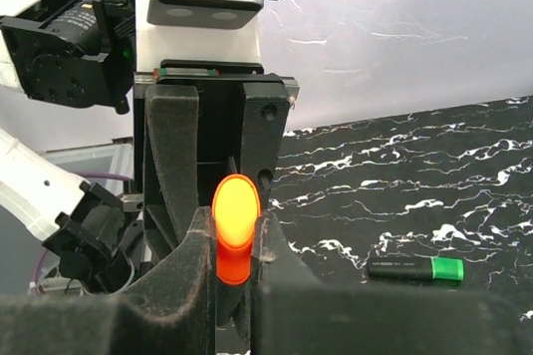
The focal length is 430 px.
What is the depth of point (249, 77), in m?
0.199
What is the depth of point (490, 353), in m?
0.031
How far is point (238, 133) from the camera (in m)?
0.201
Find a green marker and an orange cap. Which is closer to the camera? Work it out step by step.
Green marker: at (394, 266), depth ≈ 51.8 cm
Orange cap: at (235, 198), depth ≈ 13.1 cm
Depths: 13.1 < 51.8
Closer to the camera: orange cap
